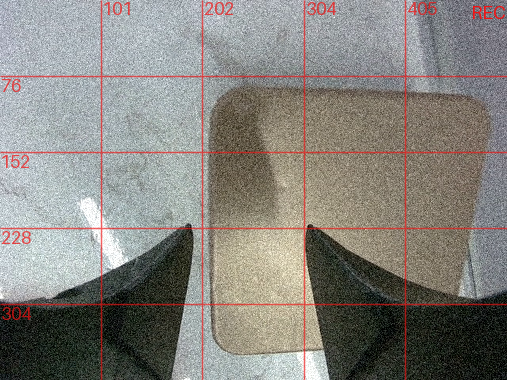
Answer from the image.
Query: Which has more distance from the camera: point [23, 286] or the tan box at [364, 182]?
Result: Point [23, 286].
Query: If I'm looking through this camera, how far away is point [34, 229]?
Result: 239mm.
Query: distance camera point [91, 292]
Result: 75mm.
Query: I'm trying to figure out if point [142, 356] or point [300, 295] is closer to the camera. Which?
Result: Point [142, 356].
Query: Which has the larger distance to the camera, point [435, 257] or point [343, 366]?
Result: Point [435, 257].
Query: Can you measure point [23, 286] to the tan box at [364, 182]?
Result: 275mm.
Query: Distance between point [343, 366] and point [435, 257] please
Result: 161mm.
